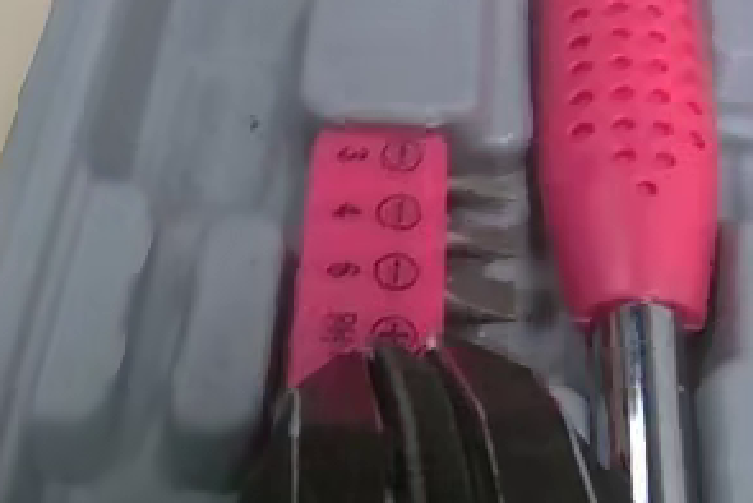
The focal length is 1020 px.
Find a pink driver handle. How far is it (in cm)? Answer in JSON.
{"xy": [616, 34], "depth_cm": 12.7}
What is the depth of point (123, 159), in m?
0.127
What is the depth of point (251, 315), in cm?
11.3
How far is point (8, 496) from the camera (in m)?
0.101
